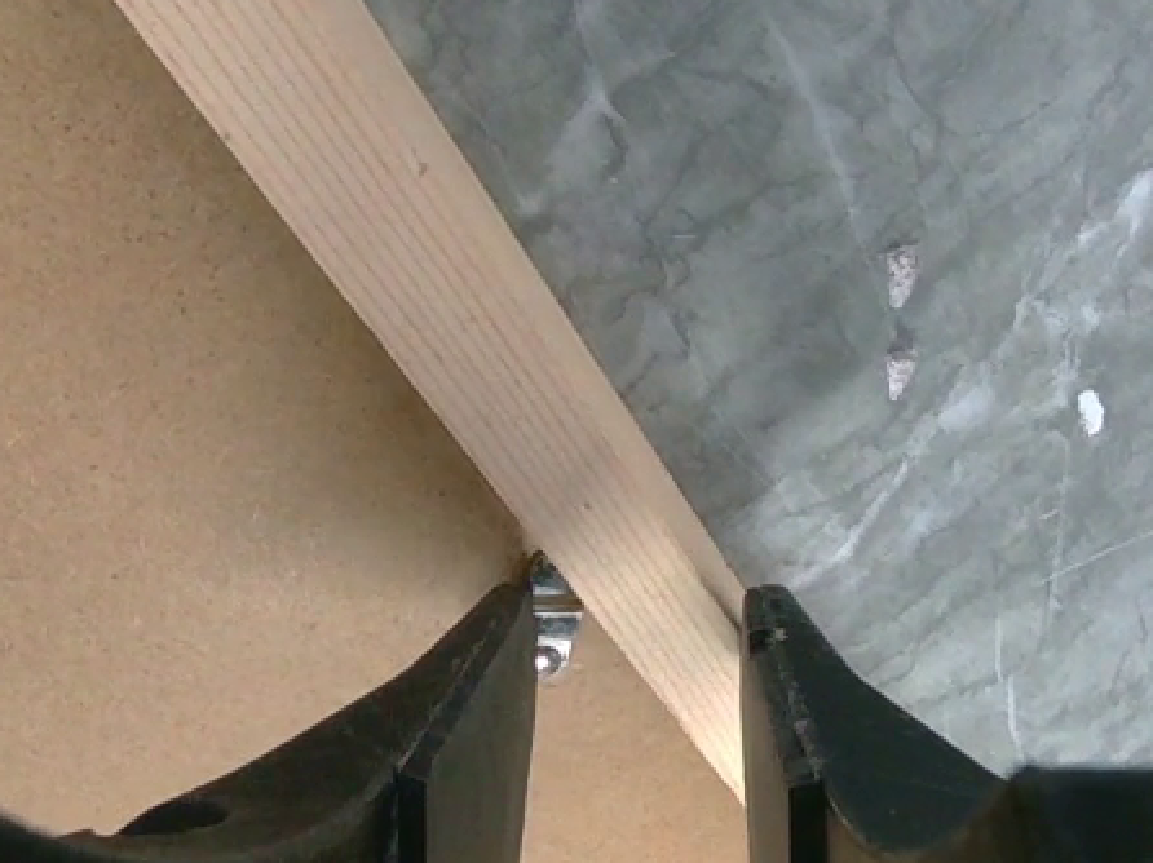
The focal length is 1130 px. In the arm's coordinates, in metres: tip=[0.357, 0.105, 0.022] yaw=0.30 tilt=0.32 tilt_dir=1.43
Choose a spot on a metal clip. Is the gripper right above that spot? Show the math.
Metal clip: at (564, 603)
Spot straight below the gripper: (639, 578)
Offset right in the picture ≈ -0.010 m
Offset up in the picture ≈ -0.005 m
Picture right, in the arm's axes = (cos(yaw), sin(yaw)) = (cos(0.30), sin(0.30)) = (0.955, 0.296)
Picture up, in the arm's axes = (-sin(yaw), cos(yaw)) = (-0.296, 0.955)
Move = offset right × picture right + offset up × picture up = -0.010 × (0.955, 0.296) + (-0.005) × (-0.296, 0.955) = (-0.008, -0.008) m
New position = tip + move = (0.357, 0.105) + (-0.008, -0.008) = (0.349, 0.097) m
Distance to move = √((-0.008)² + (-0.008)²) = 0.011 m
Lined up (within 0.02 m)? 0.011 < 0.02, so yes
